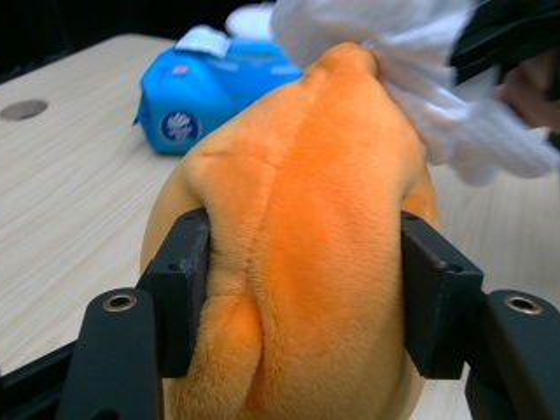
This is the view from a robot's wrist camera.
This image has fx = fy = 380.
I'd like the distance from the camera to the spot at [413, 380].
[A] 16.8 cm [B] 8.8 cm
B
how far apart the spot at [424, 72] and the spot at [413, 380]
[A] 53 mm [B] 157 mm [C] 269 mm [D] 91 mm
D
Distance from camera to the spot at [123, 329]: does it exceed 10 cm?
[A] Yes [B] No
B
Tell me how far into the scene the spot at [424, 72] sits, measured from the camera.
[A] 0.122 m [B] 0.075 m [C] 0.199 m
A
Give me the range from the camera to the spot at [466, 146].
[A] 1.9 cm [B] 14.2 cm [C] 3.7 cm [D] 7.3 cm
B
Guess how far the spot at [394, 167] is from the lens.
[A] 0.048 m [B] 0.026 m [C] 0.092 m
C
